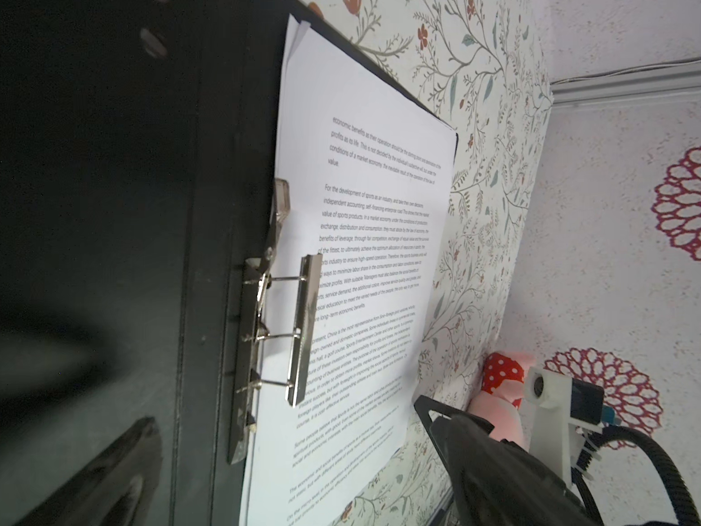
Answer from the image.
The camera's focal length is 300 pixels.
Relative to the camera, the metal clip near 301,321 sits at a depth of 13.5 cm.
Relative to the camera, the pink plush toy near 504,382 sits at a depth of 55.3 cm.
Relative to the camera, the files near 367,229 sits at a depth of 19.9 cm.
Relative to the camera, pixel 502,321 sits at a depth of 72.0 cm.
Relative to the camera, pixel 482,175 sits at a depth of 38.3 cm.
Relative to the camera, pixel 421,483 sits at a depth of 43.7 cm.
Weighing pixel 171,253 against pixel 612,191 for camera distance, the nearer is pixel 171,253.
